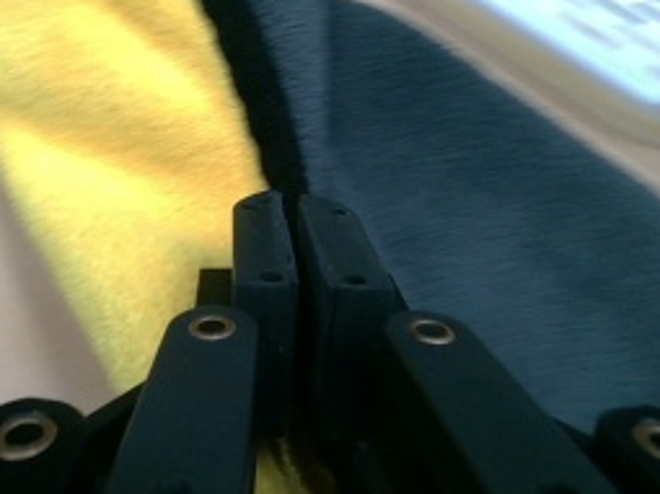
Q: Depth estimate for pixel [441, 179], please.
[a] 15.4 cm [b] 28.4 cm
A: a
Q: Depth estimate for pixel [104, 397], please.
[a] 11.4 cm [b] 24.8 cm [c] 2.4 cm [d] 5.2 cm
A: a
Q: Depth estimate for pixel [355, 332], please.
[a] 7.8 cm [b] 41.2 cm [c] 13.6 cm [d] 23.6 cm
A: a
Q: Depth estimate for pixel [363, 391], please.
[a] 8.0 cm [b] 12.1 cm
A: a
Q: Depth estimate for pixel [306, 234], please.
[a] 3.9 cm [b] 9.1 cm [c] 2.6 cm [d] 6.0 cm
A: b
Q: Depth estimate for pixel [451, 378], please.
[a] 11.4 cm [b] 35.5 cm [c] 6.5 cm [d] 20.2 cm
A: c
